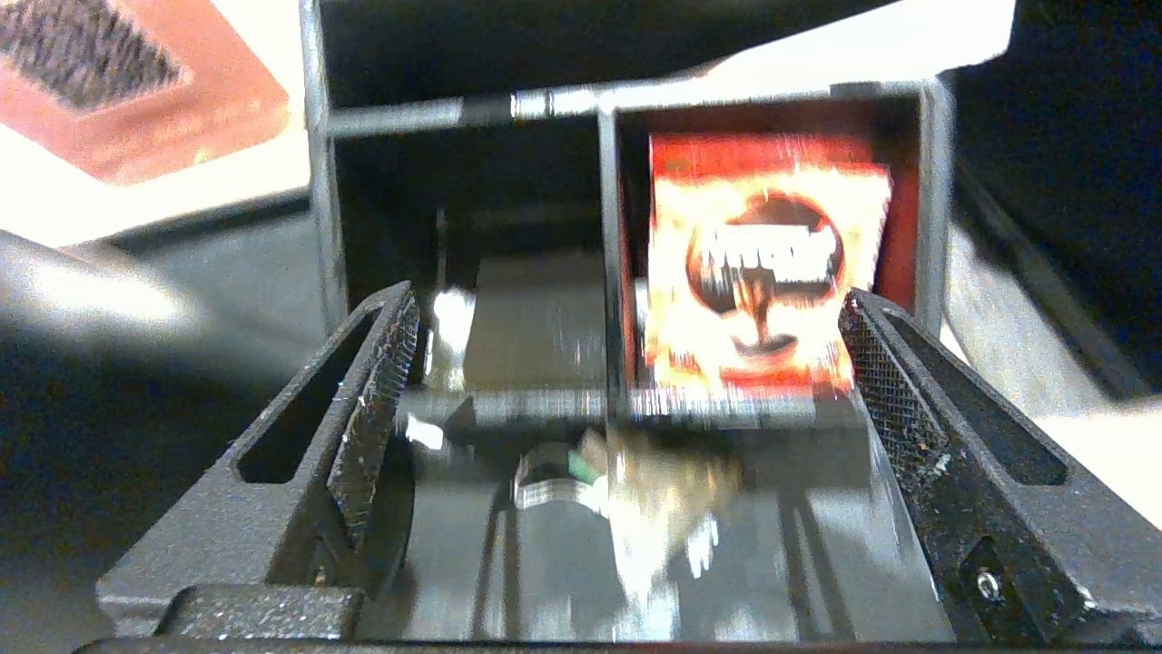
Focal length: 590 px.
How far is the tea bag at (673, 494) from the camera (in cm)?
20.4
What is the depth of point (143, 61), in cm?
20.3
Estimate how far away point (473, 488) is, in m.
0.214
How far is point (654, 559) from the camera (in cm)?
20.1
